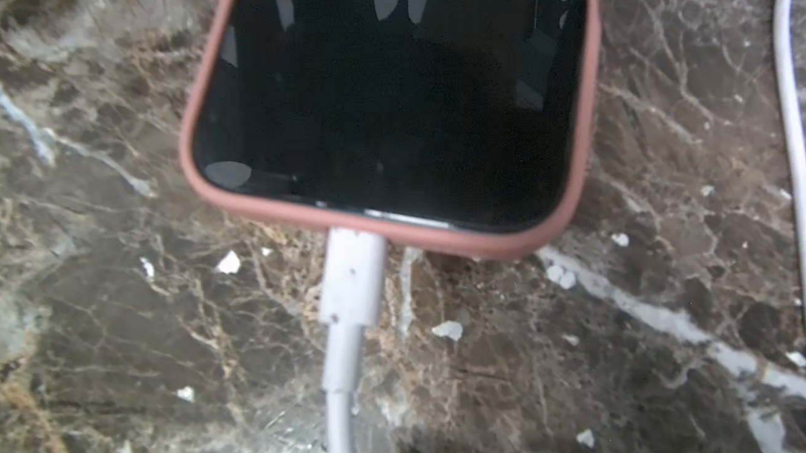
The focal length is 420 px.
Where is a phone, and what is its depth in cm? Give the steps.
Location: (396, 86)
Edge pixels: (210, 34), (596, 71)
Size in the image = sqrt((596 - 210)^2 + (71 - 34)^2) = 388 px
Real size ≈ 7.1 cm
Depth = focal length * real size / size in the image = 420 * 7.1 / 388 = 7.7 cm
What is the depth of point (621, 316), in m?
0.114
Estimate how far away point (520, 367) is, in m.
0.113
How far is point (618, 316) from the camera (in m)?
0.114
